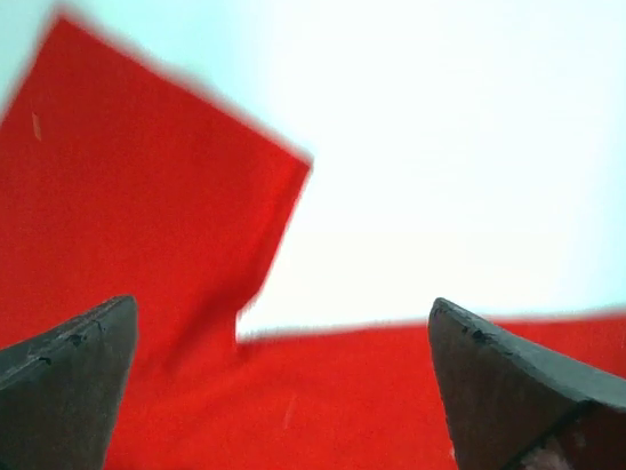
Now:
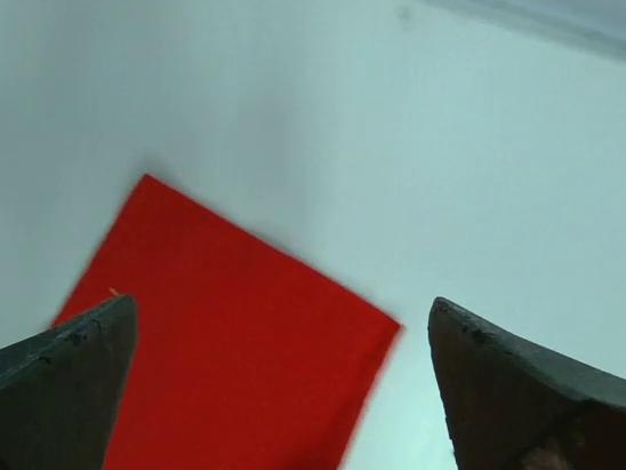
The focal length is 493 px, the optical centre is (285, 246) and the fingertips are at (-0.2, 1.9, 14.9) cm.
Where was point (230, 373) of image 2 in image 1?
[152, 211]
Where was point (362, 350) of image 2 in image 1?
[277, 191]
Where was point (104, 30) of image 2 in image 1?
out of view
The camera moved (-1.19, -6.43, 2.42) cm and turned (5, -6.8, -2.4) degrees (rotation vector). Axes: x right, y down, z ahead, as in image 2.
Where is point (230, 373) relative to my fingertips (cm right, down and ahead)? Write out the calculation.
Same point in image 1: (152, 211)
Lens distortion: small
With the camera's turn undone = (152, 211) rotated by (-5, 6.8, 2.4) degrees = (214, 250)
Parallax in y = 250 − 373 = -123 px
Pixels from centre = 250 − 246 = 4 px
Depth = (focal length × move down − pixels from centre × move ahead) ÷ parallax = (493 × (-6.43) − 4 × 2.42) ÷ (-123) = (-3169.99 − 9.68) ÷ (-123) = -3179.67 ÷ (-123) = 25.9 cm
Right of the camera = (x − centre x) × depth ÷ focal length = (230 − 285) × 25.9 ÷ 493 = -2.9 cm
Down from the camera = (y − centre y) × depth ÷ focal length = (373 − 246) × 25.9 ÷ 493 = 6.7 cm
Offset = (right, down, depth) − fingertips = (-2.9, 6.7, 25.9) − (-0.2, 1.9, 14.9) = (-2.7, 4.8, 11.0) cm
Is that point where the fingertips would close? no
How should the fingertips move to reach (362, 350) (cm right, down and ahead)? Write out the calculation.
Same point in image 1: (277, 191)
Lens distortion: small
With the camera's turn undone = (277, 191) rotated by (-5, 6.8, 2.4) degrees = (337, 235)
Parallax in y = 235 − 350 = -115 px
Pixels from centre = 235 − 246 = -11 px
Depth = (focal length × move down − pixels from centre × move ahead) ÷ parallax = (493 × (-6.43) − (-11) × 2.42) ÷ (-115) = (-3169.99 − (-26.62)) ÷ (-115) = -3143.37 ÷ (-115) = 27.3 cm
Right of the camera = (x − centre x) × depth ÷ focal length = (362 − 285) × 27.3 ÷ 493 = 4.3 cm
Down from the camera = (y − centre y) × depth ÷ focal length = (350 − 246) × 27.3 ÷ 493 = 5.8 cm
Offset = (right, down, depth) − fingertips = (4.3, 5.8, 27.3) − (-0.2, 1.9, 14.9) = (4.5, 3.9, 12.4) cm
Is that point where the fingertips would close? no
